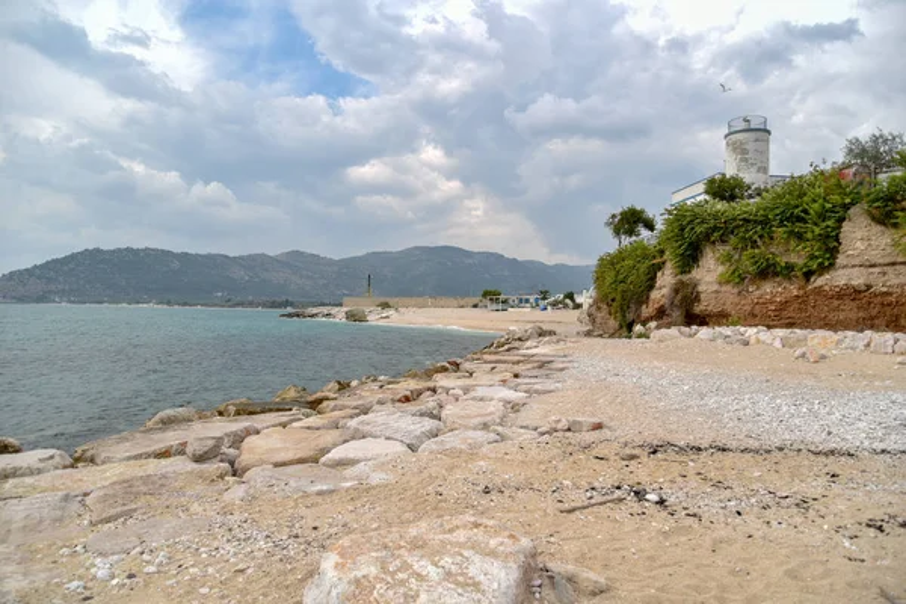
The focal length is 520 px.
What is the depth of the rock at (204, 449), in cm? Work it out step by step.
Endpoints: (184, 449), (221, 449)
Real size ≈ 32.6 cm
Size in pixels = 221 - 184 = 37 px
Depth = focal length · real size / size in pixels = 520 · 32.6 / 37 = 458.2 cm
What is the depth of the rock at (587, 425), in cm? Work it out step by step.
Endpoints: (568, 425), (603, 424)
Real size ≈ 33.5 cm
Size in pixels = √((603 - 568)² + (425 - 424)²) = 35 px
Depth = focal length · real size / size in pixels = 520 · 33.5 / 35 = 497.7 cm
